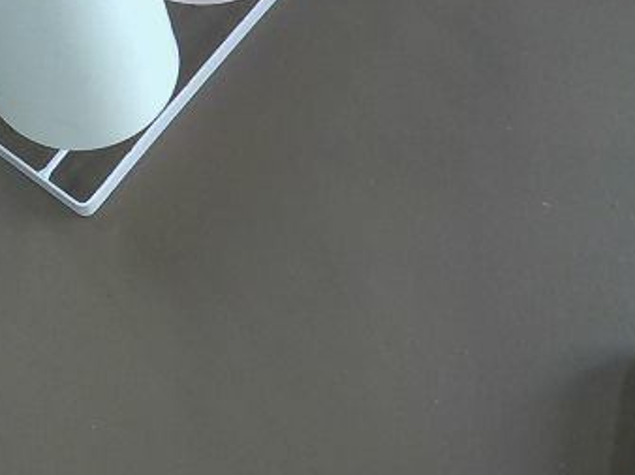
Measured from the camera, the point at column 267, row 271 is 414 mm away.
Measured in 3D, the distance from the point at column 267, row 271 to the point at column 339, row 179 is 59 mm.
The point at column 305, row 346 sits 405 mm from the camera.
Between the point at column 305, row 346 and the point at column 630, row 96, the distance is 212 mm.
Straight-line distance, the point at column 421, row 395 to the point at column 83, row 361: 156 mm.
